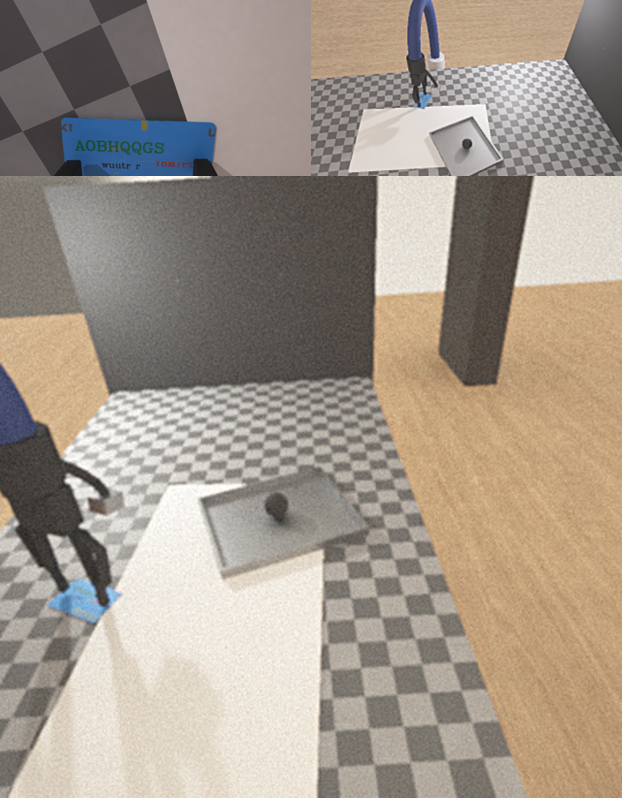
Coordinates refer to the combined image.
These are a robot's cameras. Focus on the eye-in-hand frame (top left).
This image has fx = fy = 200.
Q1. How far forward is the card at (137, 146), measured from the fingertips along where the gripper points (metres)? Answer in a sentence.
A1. The approach depth from the fingertips to the card at (137, 146) is about 0.005 m.

